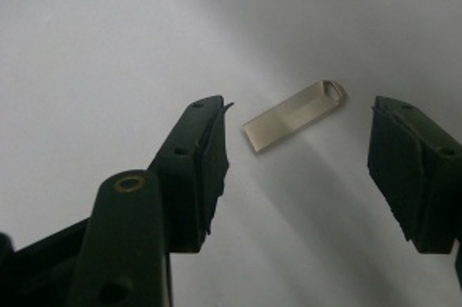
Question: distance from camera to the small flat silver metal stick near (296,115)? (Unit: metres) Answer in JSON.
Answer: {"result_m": 0.132}

